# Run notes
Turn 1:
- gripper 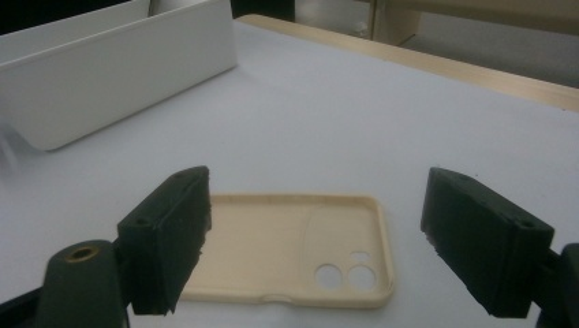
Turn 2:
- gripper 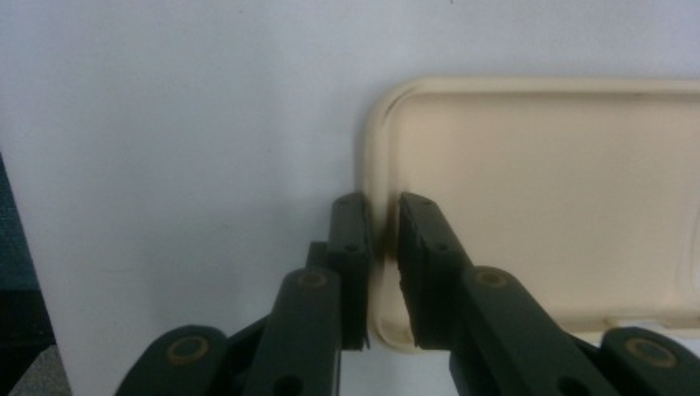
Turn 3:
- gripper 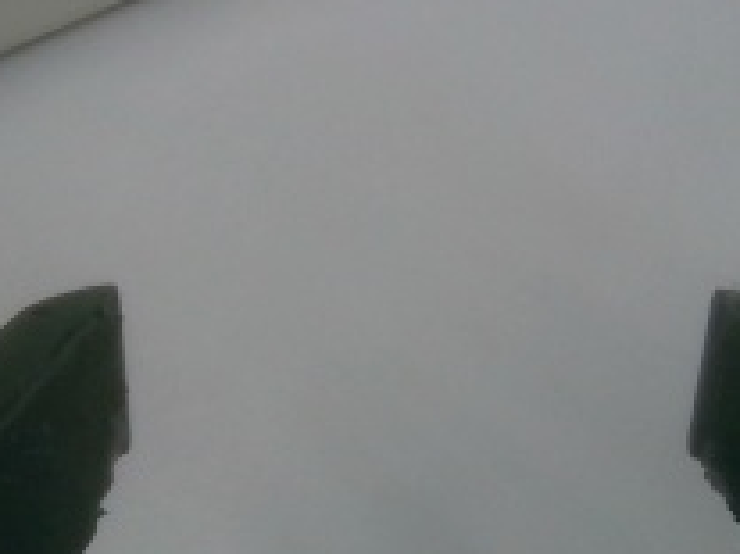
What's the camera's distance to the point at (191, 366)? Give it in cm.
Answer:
About 22.5 centimetres
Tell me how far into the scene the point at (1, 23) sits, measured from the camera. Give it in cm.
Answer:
About 33.7 centimetres
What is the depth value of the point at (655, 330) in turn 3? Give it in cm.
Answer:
About 22.7 centimetres
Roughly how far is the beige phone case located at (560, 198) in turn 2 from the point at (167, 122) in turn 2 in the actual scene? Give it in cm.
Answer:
About 12.2 centimetres
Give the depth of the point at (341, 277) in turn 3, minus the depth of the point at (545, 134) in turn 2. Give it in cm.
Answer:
13.7 centimetres
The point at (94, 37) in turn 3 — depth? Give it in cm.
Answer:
About 35.6 centimetres
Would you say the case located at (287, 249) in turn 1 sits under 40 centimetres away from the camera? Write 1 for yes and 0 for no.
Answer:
1
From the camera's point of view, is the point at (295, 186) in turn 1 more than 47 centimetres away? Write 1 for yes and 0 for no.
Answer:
0
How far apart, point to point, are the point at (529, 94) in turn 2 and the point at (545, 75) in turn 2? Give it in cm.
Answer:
About 0.8 centimetres
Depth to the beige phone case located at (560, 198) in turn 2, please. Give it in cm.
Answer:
About 11.7 centimetres
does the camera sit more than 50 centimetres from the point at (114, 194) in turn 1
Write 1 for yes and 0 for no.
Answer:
0
